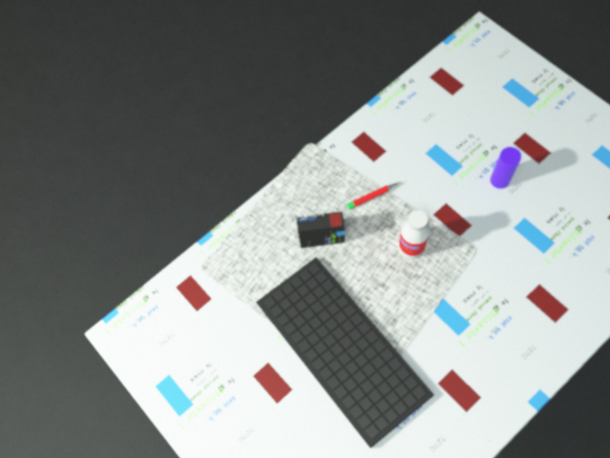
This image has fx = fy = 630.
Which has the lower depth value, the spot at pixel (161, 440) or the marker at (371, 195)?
marker at (371, 195)

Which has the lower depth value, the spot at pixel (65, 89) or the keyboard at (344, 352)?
keyboard at (344, 352)

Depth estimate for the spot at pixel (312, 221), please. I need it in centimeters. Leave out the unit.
104.5

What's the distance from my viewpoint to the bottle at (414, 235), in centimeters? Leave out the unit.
100.5

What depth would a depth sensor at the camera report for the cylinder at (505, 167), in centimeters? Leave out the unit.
106.5

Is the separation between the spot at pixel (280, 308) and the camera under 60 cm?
No.

